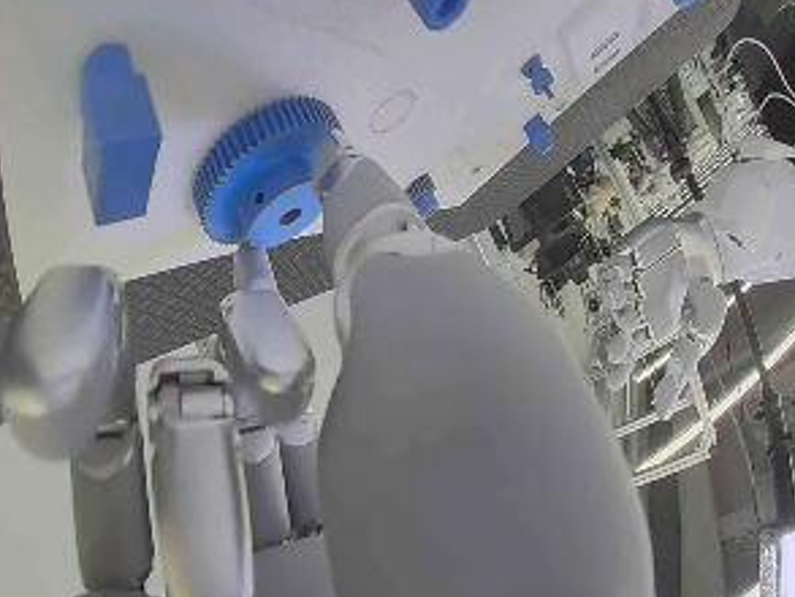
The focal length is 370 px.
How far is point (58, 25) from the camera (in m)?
0.05
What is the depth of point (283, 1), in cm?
7.1
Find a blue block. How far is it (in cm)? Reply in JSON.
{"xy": [120, 131], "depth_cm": 5.4}
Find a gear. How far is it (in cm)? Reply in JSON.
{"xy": [272, 177], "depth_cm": 11.6}
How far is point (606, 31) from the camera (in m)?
0.17
